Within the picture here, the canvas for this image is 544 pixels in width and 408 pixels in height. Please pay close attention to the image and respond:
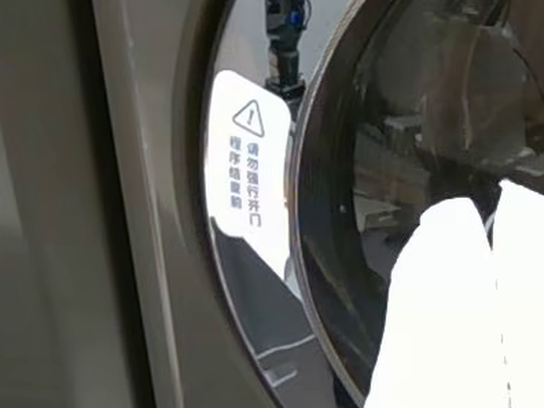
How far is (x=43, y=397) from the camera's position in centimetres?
72.4

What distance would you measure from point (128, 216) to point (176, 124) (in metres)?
0.10

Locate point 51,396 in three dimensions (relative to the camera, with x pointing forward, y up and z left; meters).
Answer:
(0.722, -0.150, 0.168)

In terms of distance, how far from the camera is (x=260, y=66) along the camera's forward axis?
48.4 cm

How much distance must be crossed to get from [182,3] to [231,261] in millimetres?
154

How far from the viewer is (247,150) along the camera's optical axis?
1.664 feet

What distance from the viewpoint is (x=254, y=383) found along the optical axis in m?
0.60

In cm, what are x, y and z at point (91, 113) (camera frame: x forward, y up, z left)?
(61.4, 5.8, 11.4)

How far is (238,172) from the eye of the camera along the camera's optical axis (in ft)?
1.70

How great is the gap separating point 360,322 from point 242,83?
0.514 feet

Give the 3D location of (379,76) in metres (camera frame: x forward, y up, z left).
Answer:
(0.463, 0.066, -0.057)

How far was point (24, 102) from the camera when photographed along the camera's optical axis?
0.60m

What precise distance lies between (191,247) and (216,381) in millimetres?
106

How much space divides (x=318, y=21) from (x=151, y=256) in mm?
210

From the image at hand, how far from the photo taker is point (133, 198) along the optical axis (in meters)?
0.59

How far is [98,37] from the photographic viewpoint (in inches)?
21.60

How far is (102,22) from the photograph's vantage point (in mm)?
538
